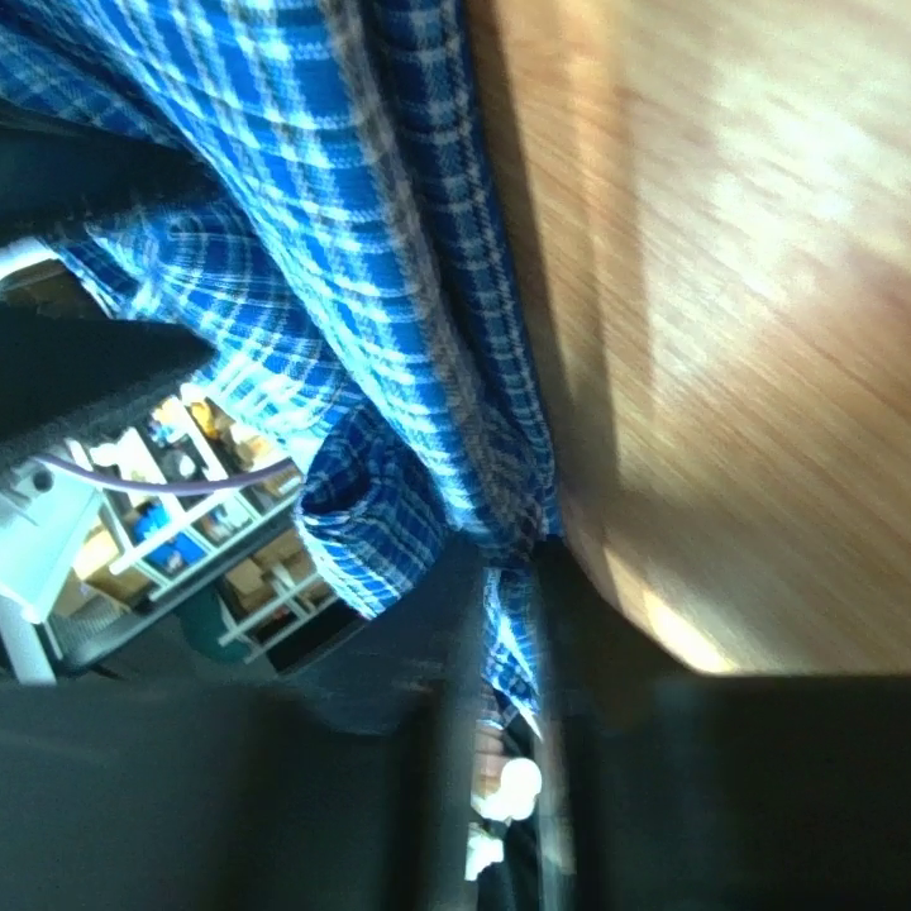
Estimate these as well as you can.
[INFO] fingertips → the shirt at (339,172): 8.4 cm
